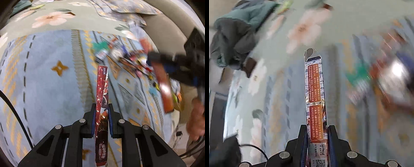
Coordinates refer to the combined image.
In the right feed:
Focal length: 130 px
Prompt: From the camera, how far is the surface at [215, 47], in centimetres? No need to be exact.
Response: Roughly 75 centimetres from the viewpoint.

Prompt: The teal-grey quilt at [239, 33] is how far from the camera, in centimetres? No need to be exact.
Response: Looks like 74 centimetres.

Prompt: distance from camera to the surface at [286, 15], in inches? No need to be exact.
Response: Close to 24 inches.

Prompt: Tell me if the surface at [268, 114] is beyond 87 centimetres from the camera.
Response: no

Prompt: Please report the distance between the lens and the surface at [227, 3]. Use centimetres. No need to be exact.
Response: 200 centimetres, roughly.

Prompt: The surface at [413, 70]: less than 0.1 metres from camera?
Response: no

